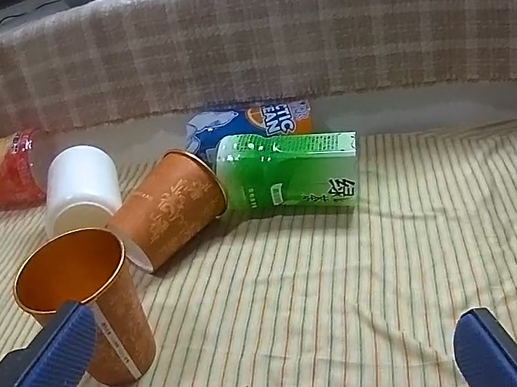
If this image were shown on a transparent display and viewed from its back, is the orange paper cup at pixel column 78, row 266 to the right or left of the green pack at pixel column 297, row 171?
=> Right
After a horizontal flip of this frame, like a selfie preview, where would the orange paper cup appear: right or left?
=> Right
